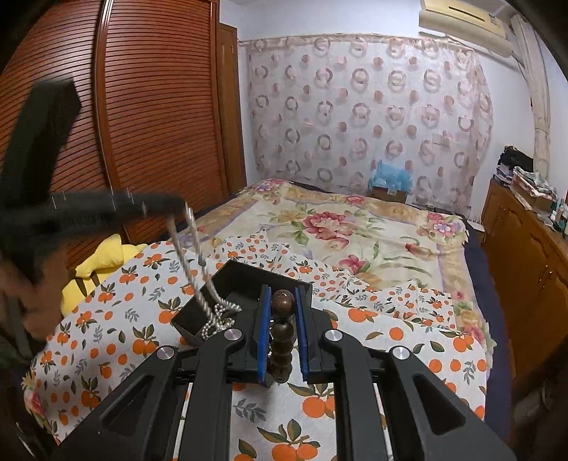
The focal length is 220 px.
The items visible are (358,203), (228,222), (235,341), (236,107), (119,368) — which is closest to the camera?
(235,341)

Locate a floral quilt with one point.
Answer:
(337, 227)

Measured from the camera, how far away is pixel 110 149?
2.017 feet

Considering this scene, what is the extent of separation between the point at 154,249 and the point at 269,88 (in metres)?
1.99

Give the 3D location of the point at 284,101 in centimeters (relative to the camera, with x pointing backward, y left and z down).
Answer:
(-177.7, -1.6, -131.1)

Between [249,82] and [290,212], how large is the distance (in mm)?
1604

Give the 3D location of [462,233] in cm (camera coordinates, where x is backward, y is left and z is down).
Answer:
(-90.9, -99.5, -3.5)

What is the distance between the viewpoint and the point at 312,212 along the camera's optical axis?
1192mm

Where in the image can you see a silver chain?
[217,318]

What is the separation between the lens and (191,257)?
408 millimetres

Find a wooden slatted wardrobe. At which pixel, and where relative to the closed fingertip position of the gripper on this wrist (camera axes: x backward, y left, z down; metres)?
[149, 124], offset (-0.621, 0.601, -0.554)

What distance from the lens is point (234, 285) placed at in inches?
12.69

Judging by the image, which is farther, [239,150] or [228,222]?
[239,150]

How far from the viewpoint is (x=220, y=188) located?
1.33 metres

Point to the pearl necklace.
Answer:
[207,279]

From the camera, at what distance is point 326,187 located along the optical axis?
207.4 cm

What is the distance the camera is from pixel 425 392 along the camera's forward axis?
0.05 meters

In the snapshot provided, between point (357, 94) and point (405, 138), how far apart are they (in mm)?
558

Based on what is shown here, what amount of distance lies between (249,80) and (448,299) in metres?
2.37

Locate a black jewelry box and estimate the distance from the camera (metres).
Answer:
(231, 280), 0.317 metres

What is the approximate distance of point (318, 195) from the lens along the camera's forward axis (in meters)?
1.35

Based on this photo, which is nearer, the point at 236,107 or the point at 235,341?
the point at 235,341
